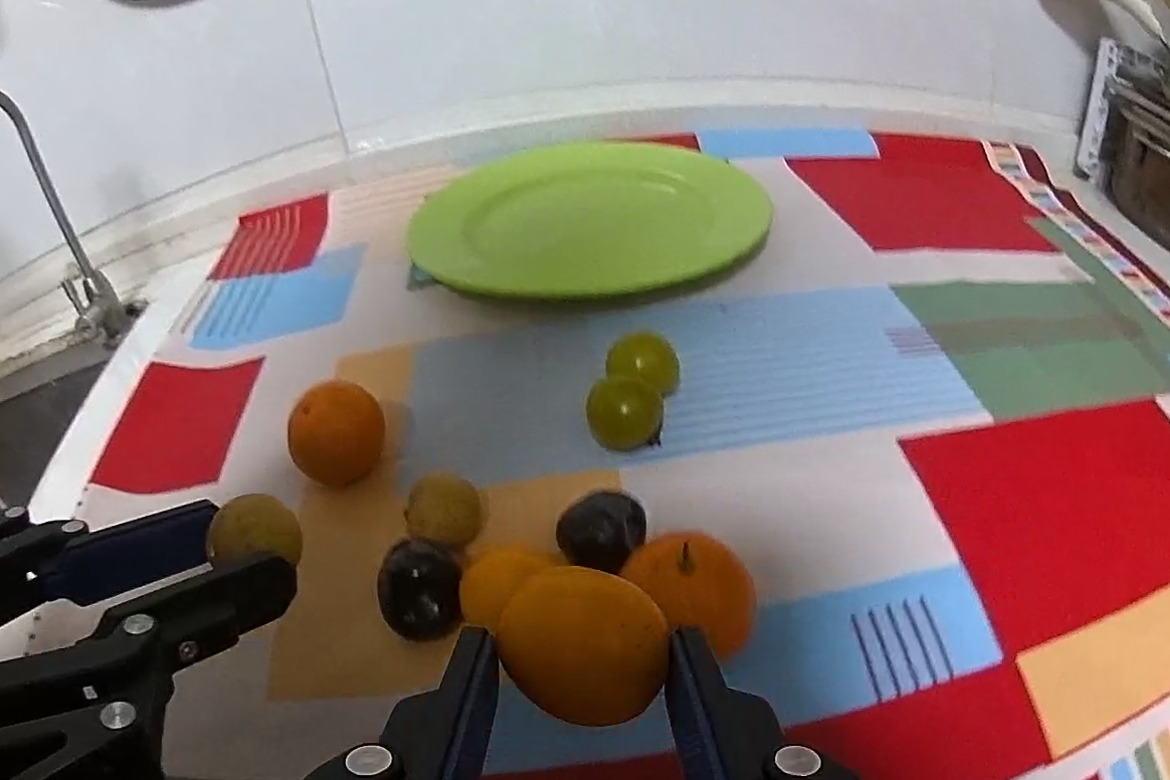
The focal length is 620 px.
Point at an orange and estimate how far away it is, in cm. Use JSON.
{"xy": [334, 427], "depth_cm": 21.7}
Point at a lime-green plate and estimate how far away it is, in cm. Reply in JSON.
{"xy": [563, 219], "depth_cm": 36.4}
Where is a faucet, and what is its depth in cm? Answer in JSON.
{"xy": [94, 301], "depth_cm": 36.7}
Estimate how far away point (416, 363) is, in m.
0.28
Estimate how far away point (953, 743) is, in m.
0.14
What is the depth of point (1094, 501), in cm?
19.2
